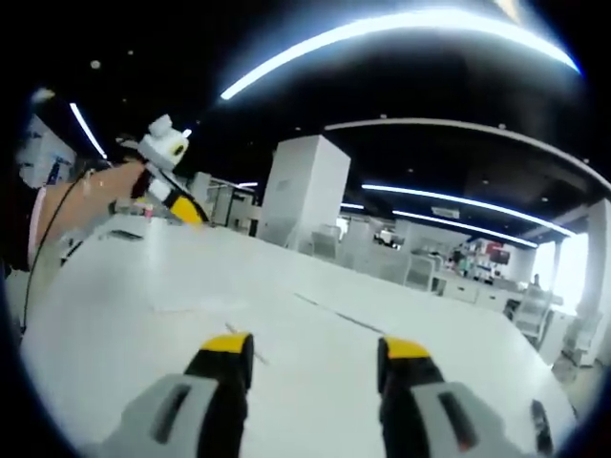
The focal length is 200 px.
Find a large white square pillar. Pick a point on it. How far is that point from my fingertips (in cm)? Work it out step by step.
Where the fingertips would meet: at (329, 326), depth ~ 12.8 cm
Large white square pillar: at (308, 176), depth ~ 276.1 cm
Ahead = object depth - fingertip depth = 276.1 - 12.8 = 263.3 cm
Right of the fingertips ~ -7.2 cm
Down from the fingertips ~ -102.9 cm
Straight-line distance = sqrt(ahead**2 + right**2 + down**2) = sqrt(263.3**2 + (-7.2)**2 + (-102.9)**2) = 282.8 cm
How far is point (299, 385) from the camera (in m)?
0.179
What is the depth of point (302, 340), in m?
0.276
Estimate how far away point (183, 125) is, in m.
2.787
